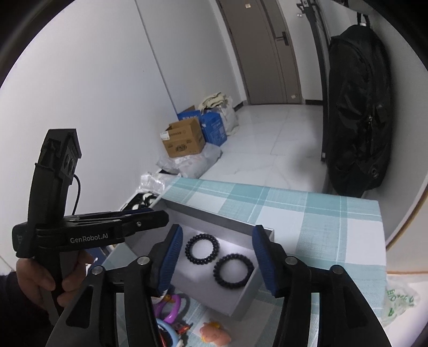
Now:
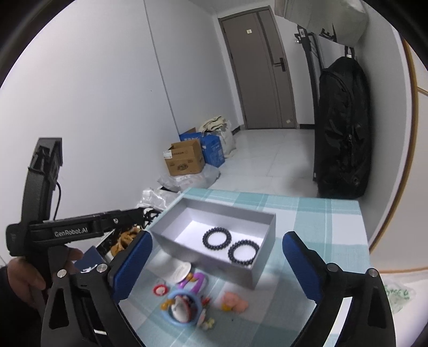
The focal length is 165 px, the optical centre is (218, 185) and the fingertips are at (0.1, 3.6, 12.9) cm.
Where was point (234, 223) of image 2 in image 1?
[223, 231]
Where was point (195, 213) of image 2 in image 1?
[178, 215]
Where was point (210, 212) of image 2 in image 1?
[193, 216]
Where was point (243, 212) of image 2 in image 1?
[232, 222]
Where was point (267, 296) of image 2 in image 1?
[256, 329]
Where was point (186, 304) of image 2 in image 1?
[161, 334]
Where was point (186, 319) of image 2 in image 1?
out of view
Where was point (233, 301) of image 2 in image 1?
[214, 336]
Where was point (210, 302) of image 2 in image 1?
[188, 332]
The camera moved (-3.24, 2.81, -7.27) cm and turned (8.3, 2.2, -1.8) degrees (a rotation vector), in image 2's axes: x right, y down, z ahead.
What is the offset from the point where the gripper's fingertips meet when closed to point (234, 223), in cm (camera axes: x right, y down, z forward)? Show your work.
Same point in image 1: (223, 231)
Lens distortion: small
Without the rotation = (223, 231) rotated by (-8.3, -2.2, 1.8) degrees = (215, 258)
Shift in y = 258 - 223 = 35 px
Pixels from centre = 258 - 185 = 73 px
Depth = (focal length * move down - pixels from centre * move ahead) / shift = (165 * 2.81 - 73 * (-7.27)) / 35 = (463.65 - (-530.71)) / 35 = 994.36 / 35 = 28.4 cm
Right of the camera = (x - centre x) * depth / focal length = (234 - 218) * 28.4 / 165 = 2.8 cm
Down from the camera = (y - centre y) * depth / focal length = (223 - 185) * 28.4 / 165 = 6.5 cm
From the fingertips = (right, down, depth) - fingertips = (2.8, 6.5, 28.4) - (0.1, 3.6, 12.9) = (2.7, 2.9, 15.5) cm
If I closed now, would that point be between the fingertips? no
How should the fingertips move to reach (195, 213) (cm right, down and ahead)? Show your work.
Same point in image 1: (178, 215)
Lens distortion: small
Without the rotation = (178, 215) rotated by (-8.3, -2.2, 1.8) degrees = (168, 240)
Shift in x = 168 - 195 = -27 px
Pixels from centre = 168 - 218 = -50 px
Depth = (focal length * move right - pixels from centre * move ahead) / shift = (165 * (-3.24) - (-50) * (-7.27)) / (-27) = (-534.6 - 363.5) / (-27) = -898.1 / (-27) = 33.3 cm
Right of the camera ~ -4.7 cm
Down from the camera ~ 5.8 cm
From the fingertips = (right, down, depth) - fingertips = (-4.7, 5.8, 33.3) - (0.1, 3.6, 12.9) = (-4.8, 2.2, 20.4) cm
If I closed now, would that point be between the fingertips? no
